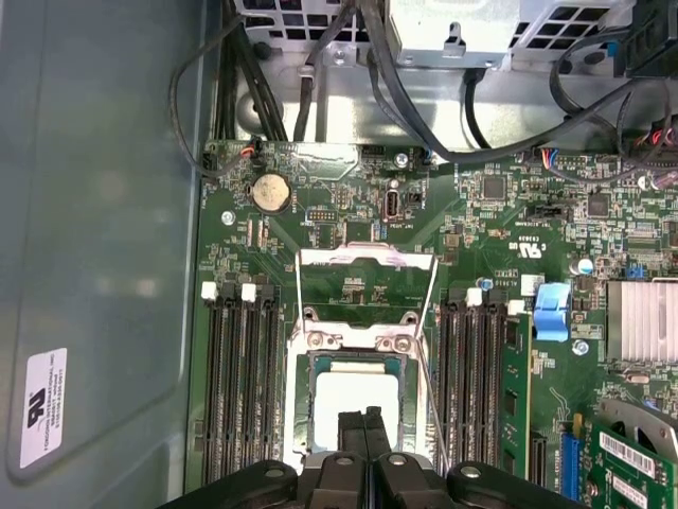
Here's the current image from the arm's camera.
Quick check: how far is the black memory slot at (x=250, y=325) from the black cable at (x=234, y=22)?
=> around 16.2 cm
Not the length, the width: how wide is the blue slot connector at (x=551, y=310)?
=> around 1.7 cm
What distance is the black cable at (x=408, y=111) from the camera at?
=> around 18.3 cm
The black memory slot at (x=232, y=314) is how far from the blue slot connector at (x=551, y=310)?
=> around 17.0 cm
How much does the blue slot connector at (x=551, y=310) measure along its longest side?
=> around 3.0 cm
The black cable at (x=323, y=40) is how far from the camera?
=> around 23.6 cm
